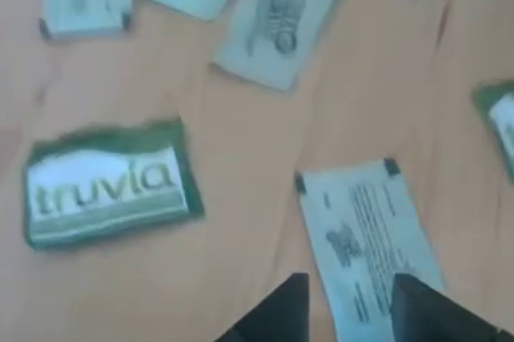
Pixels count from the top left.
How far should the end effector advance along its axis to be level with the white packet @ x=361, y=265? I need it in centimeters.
2.1 cm.
